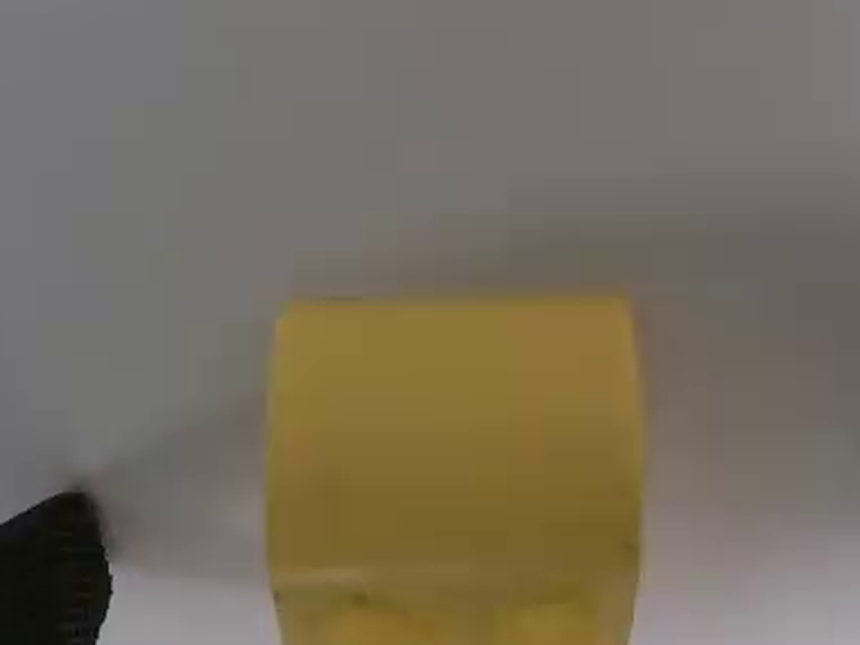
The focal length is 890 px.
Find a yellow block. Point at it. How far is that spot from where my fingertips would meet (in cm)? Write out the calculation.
Where the fingertips would meet: pixel (530, 539), depth ≈ 9.5 cm
Yellow block: pixel (456, 449), depth ≈ 7.8 cm
Forward = object depth - fingertip depth = 7.8 - 9.5 = -1.7 cm
Right of the fingertips ≈ -0.7 cm
Down from the fingertips ≈ -1.4 cm
Straight-line distance = √(forward² + right² + down²) = √((-1.7)² + (-0.7)² + (-1.4)²) = 2.3 cm
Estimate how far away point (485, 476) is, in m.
0.077
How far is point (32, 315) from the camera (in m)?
0.080
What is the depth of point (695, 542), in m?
0.105
